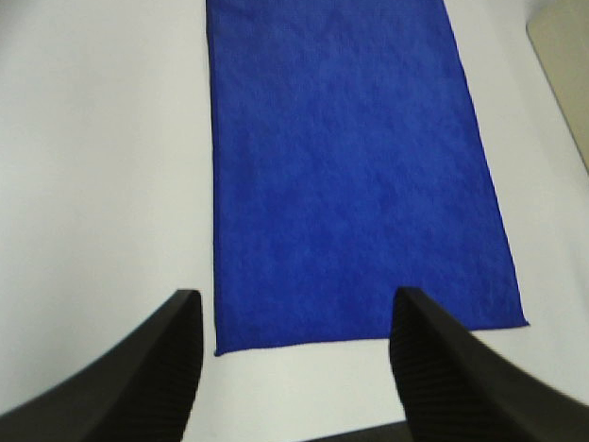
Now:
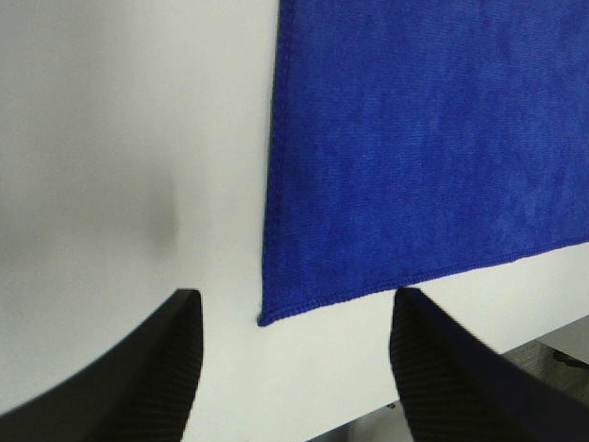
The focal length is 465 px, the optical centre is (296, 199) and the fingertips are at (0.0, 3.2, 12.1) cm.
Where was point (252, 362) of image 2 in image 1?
[213, 379]
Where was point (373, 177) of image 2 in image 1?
[275, 276]
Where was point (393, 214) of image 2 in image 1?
[292, 298]
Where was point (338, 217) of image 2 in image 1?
[256, 297]
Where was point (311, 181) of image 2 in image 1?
[237, 278]
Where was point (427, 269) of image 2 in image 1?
[324, 334]
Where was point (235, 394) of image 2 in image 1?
[203, 399]
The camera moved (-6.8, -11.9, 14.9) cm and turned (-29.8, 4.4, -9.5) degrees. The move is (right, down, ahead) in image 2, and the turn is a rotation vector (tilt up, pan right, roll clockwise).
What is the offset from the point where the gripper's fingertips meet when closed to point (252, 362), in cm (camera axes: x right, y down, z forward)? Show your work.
Same point in image 1: (213, 379)
Lens distortion: small
Without the rotation = (213, 379) rotated by (29.8, -4.4, 9.5) degrees = (172, 112)
Parallax in y = 112 − 362 = -250 px
Pixels from centre = 112 − 199 = -87 px
Depth = (focal length × move down − pixels from centre × move ahead) / parallax = (465 × (-11.9) − (-87) × 14.9) / (-250) = (-5533.5 − (-1296.3)) / (-250) = -4237.2 / (-250) = 16.9 cm
Right of the camera = (x − centre x) × depth / focal length = (252 − 296) × 16.9 / 465 = -1.6 cm
Down from the camera = (y − centre y) × depth / focal length = (362 − 199) × 16.9 / 465 = 5.9 cm
Offset = (right, down, depth) − fingertips = (-1.6, 5.9, 16.9) − (0.0, 3.2, 12.1) = (-1.6, 2.7, 4.8) cm
Would closing now pinch that exact spot? no
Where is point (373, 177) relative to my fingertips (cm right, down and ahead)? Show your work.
Same point in image 1: (275, 276)
Lens distortion: small
Without the rotation = (275, 276) rotated by (29.8, -4.4, 9.5) degrees = (244, 19)
Parallax in y = 19 − 177 = -158 px
Pixels from centre = 19 − 199 = -180 px
Depth = (focal length × move down − pixels from centre × move ahead) / parallax = (465 × (-11.9) − (-180) × 14.9) / (-158) = (-5533.5 − (-2682)) / (-158) = -2851.5 / (-158) = 18.0 cm
Right of the camera = (x − centre x) × depth / focal length = (373 − 296) × 18.0 / 465 = 3.0 cm
Down from the camera = (y − centre y) × depth / focal length = (177 − 199) × 18.0 / 465 = -0.9 cm
Offset = (right, down, depth) − fingertips = (3.0, -0.9, 18.0) − (0.0, 3.2, 12.1) = (3.0, -4.1, 5.9) cm
Would closing now pinch that exact spot? no
